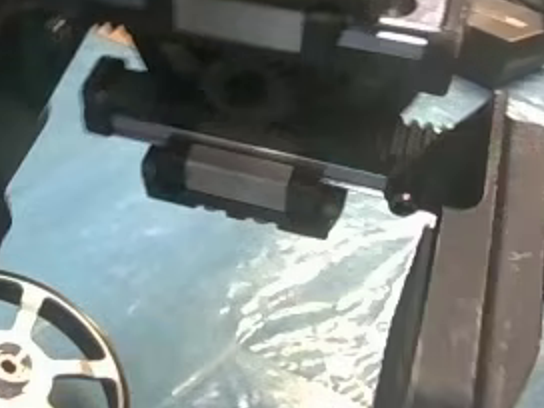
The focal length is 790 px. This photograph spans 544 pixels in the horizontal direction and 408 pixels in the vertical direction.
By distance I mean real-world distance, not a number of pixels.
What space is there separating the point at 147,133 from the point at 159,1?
2.2 centimetres

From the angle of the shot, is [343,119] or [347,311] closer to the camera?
[343,119]

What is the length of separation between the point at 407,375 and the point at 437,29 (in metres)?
0.050

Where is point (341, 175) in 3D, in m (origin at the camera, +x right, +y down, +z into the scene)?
(0.010, -0.004, 0.123)

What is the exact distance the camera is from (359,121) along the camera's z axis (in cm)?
12.6

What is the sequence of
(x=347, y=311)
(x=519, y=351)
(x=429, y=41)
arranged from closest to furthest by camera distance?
(x=519, y=351) → (x=429, y=41) → (x=347, y=311)

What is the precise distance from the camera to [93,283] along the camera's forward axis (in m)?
0.286

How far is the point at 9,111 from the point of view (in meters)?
0.120

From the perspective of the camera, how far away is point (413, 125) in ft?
0.405

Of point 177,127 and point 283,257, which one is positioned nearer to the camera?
point 177,127

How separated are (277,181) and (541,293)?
4.5 cm

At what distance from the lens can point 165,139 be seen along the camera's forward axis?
0.420 ft

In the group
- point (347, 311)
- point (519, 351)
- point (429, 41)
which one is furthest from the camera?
point (347, 311)

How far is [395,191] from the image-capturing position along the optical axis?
119mm

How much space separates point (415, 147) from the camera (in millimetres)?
121

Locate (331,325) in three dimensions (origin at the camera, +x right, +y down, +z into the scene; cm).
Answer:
(2.2, 4.7, 31.1)

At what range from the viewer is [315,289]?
1.077ft

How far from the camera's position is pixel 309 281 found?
0.331 metres

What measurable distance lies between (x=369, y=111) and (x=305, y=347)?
0.599 feet

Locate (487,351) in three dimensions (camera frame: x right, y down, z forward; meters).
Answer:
(0.023, 0.016, 0.088)

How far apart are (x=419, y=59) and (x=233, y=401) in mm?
172

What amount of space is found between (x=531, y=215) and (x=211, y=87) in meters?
0.053
